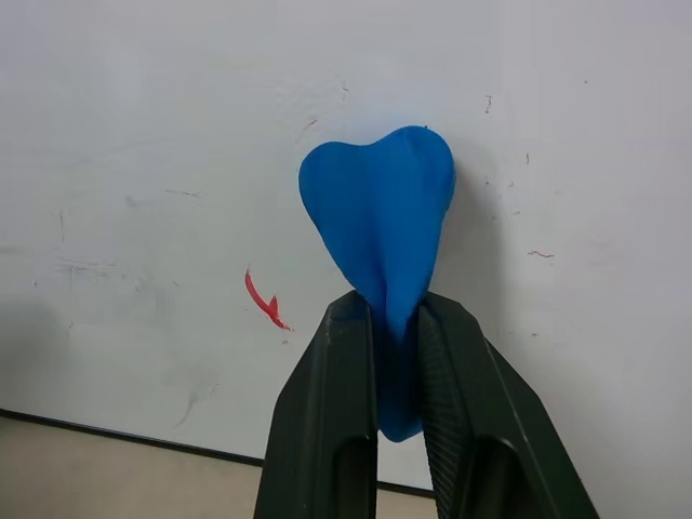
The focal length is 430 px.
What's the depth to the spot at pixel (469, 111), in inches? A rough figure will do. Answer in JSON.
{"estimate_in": 4}
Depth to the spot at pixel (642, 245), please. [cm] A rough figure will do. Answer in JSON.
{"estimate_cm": 12}
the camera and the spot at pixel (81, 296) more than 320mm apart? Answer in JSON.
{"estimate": false}
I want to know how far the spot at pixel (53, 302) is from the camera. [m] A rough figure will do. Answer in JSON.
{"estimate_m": 0.16}
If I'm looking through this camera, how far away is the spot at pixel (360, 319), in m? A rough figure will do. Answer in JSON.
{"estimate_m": 0.08}
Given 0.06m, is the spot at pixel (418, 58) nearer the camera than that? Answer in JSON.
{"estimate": false}
